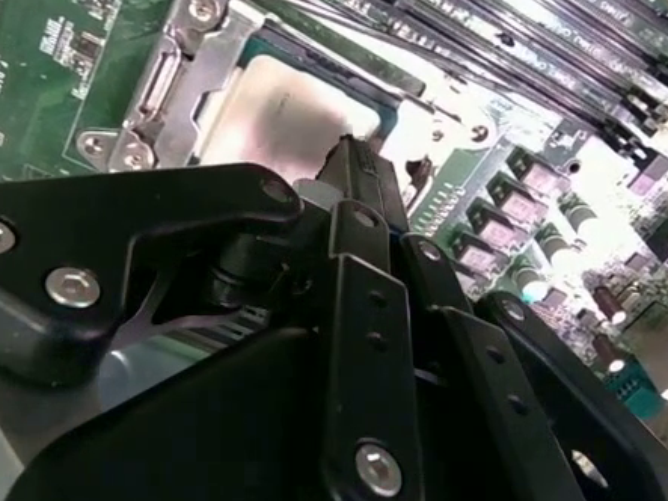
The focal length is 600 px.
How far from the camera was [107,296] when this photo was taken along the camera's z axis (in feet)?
0.244

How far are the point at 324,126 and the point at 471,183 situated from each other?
0.165 ft

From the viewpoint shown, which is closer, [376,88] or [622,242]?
[376,88]

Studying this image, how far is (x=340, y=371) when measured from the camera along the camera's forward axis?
77 millimetres

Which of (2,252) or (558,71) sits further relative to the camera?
(558,71)

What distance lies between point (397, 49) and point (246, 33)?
3.9 cm

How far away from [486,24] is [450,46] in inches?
0.41

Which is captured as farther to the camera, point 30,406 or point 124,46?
point 124,46

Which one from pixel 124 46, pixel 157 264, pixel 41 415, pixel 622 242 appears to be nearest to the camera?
pixel 41 415

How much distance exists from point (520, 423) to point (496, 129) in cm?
10.5

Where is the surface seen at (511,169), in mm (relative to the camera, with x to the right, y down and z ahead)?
(53, -24, 178)

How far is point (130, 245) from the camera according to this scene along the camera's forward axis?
0.276ft

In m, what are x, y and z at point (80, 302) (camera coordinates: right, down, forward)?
(-0.031, 0.006, 0.072)

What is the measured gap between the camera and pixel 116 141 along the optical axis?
166 millimetres

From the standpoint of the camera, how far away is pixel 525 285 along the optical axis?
0.193 m

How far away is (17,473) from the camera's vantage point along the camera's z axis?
0.211ft

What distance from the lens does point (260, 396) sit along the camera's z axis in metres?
0.078

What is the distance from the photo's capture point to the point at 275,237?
0.112m

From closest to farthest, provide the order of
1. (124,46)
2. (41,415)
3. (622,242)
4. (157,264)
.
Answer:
(41,415) < (157,264) < (124,46) < (622,242)

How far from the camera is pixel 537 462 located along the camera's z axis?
0.079 metres

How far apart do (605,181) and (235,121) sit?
112 mm

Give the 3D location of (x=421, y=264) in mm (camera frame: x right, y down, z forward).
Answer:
(18, 3, 122)

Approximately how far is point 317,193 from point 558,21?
78mm
